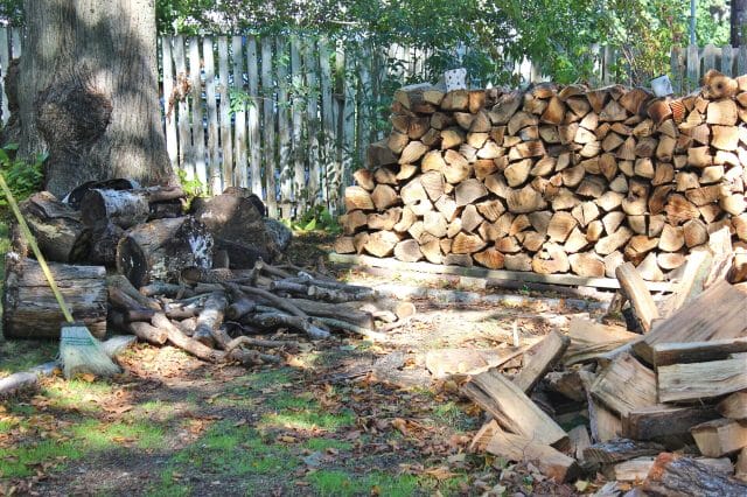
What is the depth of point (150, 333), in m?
6.297
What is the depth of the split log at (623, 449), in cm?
397.5
